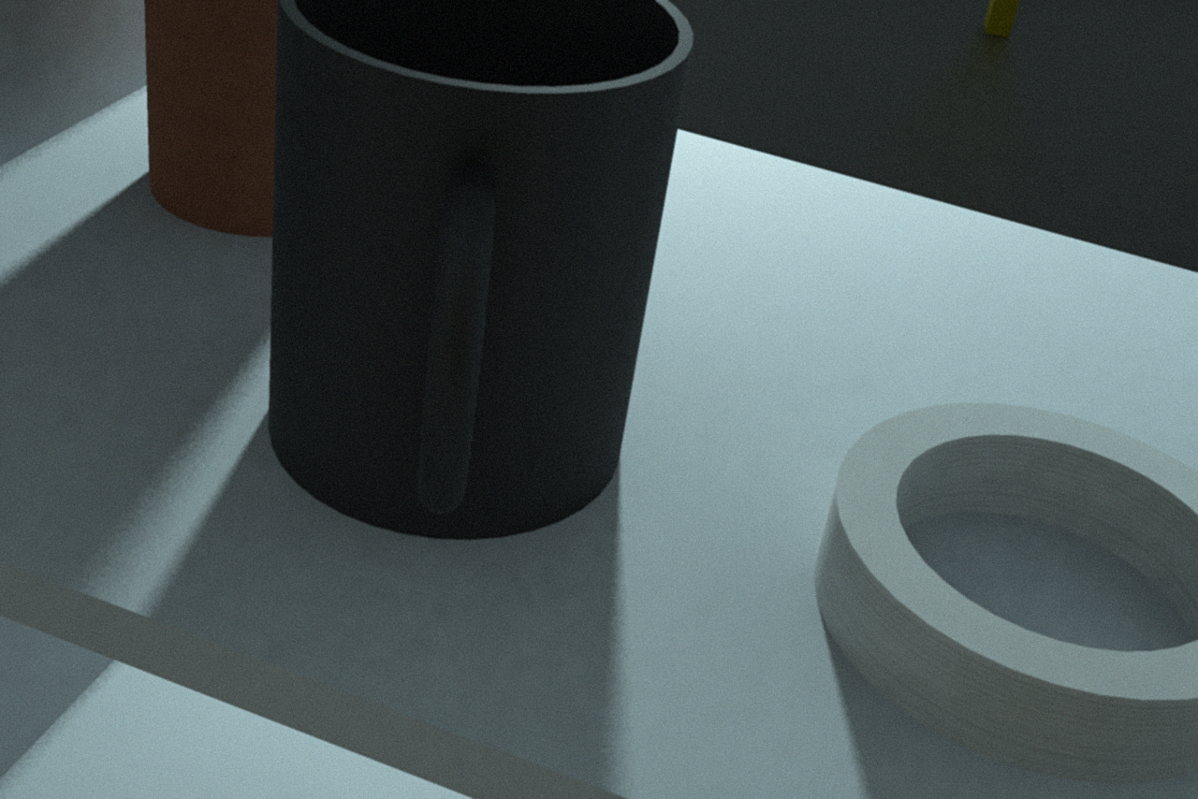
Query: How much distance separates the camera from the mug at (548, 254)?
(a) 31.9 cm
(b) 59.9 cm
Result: (a)
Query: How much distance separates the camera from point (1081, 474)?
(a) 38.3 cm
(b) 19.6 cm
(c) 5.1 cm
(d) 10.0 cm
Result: (a)
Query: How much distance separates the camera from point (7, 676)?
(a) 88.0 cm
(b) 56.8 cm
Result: (b)
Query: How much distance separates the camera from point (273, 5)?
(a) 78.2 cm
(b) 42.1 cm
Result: (b)
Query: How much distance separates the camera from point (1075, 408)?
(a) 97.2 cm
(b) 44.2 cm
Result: (b)
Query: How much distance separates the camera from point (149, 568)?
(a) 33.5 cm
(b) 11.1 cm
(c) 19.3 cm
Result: (a)
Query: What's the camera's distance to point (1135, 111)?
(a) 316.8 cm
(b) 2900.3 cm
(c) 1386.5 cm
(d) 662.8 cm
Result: (a)
